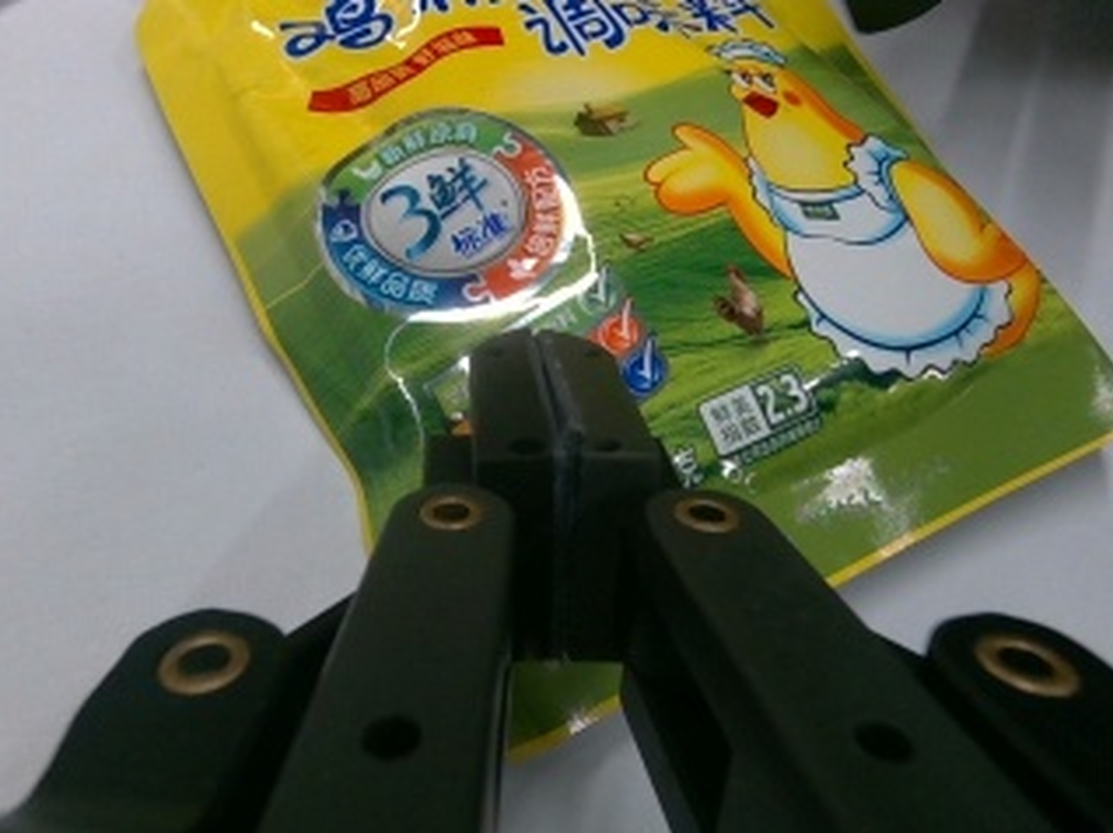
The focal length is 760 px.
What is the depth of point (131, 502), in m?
0.114
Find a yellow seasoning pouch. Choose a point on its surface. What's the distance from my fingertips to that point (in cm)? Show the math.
Where the fingertips would meet: at (552, 463), depth ≈ 11.2 cm
Yellow seasoning pouch: at (635, 173), depth ≈ 12.7 cm
Forward = object depth - fingertip depth = 12.7 - 11.2 = 1.5 cm
Right of the fingertips ≈ 1.6 cm
Down from the fingertips ≈ -4.8 cm
Straight-line distance = sqrt(forward^2 + right^2 + down^2) = sqrt(1.5^2 + 1.6^2 + (-4.8)^2) = 5.3 cm
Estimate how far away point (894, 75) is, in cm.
19.9
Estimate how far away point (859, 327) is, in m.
0.120
